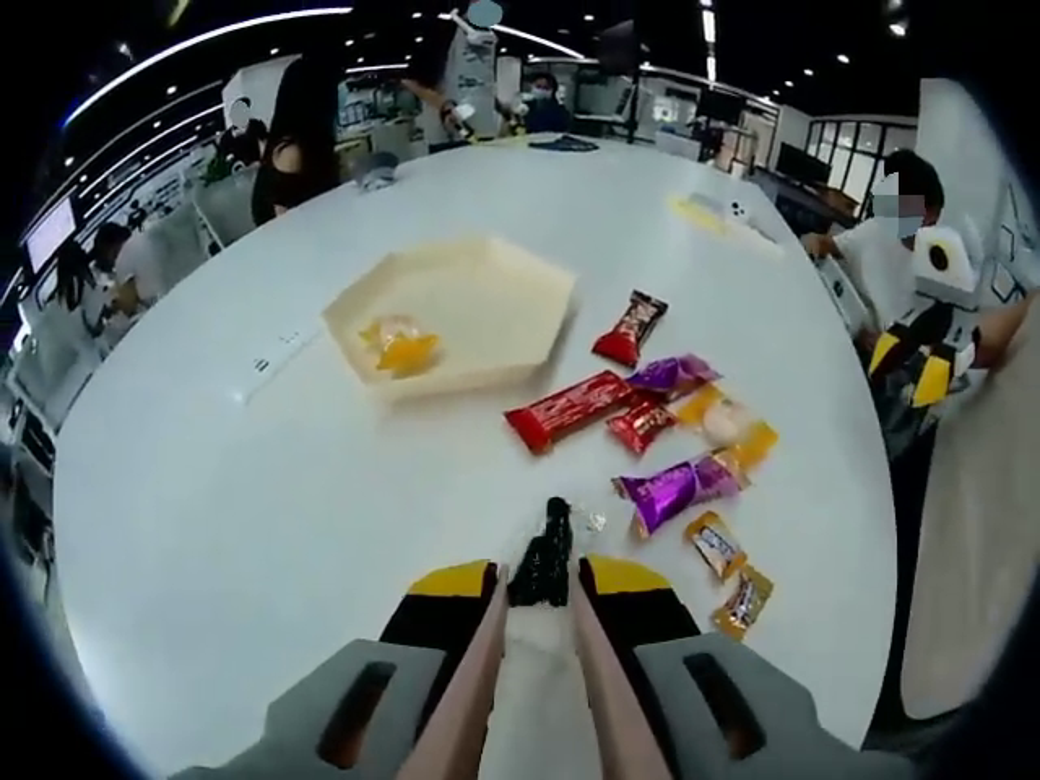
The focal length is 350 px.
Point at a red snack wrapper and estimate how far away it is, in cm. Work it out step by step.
Pixel: (569, 410)
Endpoints: (562, 390), (578, 427)
Size in the image = sqrt((578 - 562)^2 + (427 - 390)^2) = 40 px
Real size ≈ 2.2 cm
Distance = focal length * real size / size in the image = 350 * 2.2 / 40 = 19.3 cm
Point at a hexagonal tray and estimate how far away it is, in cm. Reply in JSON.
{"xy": [489, 296], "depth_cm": 24.9}
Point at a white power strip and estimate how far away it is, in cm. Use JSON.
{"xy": [272, 358], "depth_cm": 21.5}
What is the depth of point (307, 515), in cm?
14.8
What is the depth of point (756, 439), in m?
0.173
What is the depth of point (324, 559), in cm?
13.5
